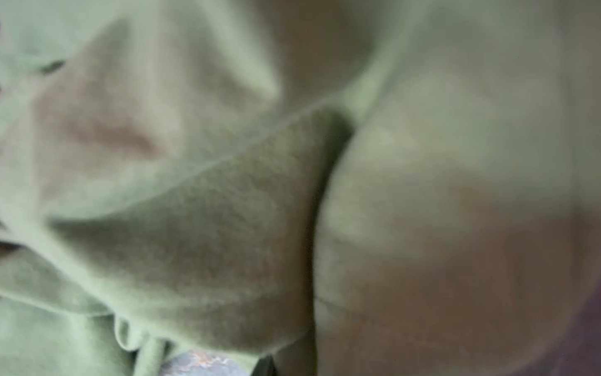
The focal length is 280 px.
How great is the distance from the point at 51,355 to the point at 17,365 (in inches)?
0.80

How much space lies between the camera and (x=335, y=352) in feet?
0.238

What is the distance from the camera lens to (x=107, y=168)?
0.071m

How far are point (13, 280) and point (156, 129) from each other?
0.354 ft

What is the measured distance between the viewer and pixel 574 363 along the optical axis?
0.075 m

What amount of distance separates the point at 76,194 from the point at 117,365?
4.33 inches

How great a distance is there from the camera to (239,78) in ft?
0.213

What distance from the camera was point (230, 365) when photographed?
0.133 metres

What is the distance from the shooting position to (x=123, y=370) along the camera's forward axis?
0.141 metres

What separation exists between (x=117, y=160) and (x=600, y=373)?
13.9 centimetres

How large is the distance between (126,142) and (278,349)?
0.226 feet

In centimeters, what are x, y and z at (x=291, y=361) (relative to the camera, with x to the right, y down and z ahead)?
(-0.3, 4.9, 8.3)

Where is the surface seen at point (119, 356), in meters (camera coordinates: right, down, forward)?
(-0.090, 0.079, 0.138)

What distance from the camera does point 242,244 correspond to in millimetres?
82

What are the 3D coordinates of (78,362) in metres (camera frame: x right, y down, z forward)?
(-0.107, 0.079, 0.134)

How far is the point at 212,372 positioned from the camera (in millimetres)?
139

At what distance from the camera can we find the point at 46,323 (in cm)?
13.1
